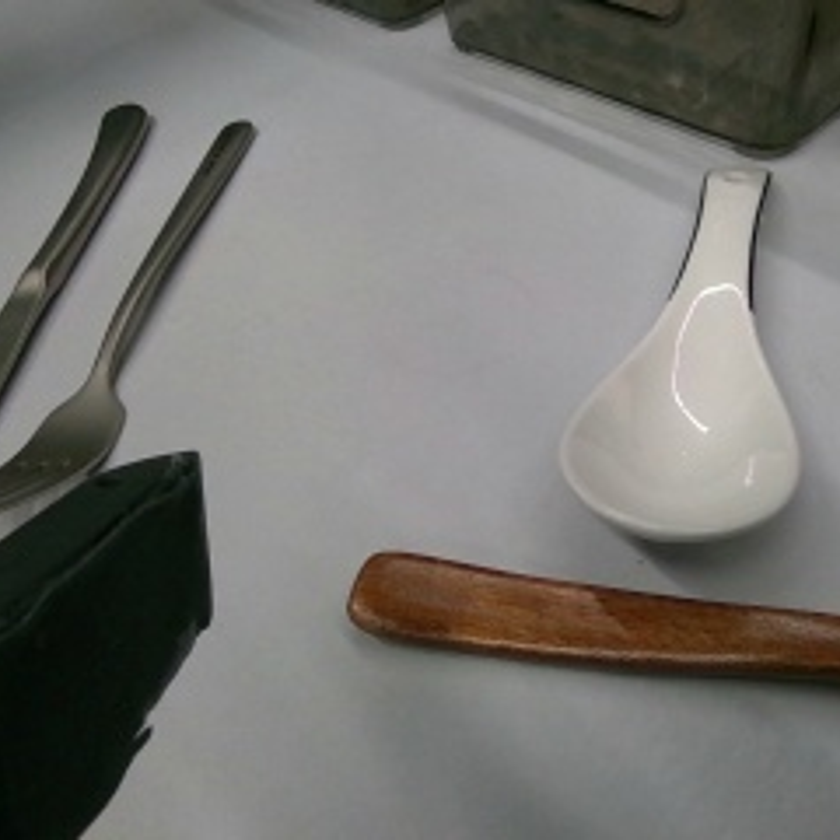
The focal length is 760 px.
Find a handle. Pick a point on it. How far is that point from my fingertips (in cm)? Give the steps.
Where the fingertips would meet: pixel (553, 464), depth ≈ 11.2 cm
Handle: pixel (425, 600), depth ≈ 13.7 cm
Forward = object depth − fingertip depth = 13.7 − 11.2 = 2.5 cm
Right of the fingertips ≈ -2.1 cm
Down from the fingertips ≈ 2.6 cm
Distance = √(forward² + right² + down²) = √(2.5² + (-2.1)² + 2.6²) = 4.2 cm
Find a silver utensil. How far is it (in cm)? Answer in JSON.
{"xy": [78, 432], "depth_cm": 18.5}
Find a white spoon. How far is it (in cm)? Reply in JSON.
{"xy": [680, 439], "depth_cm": 14.5}
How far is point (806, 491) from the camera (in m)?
0.14
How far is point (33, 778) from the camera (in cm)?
5.9
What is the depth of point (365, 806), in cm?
12.1
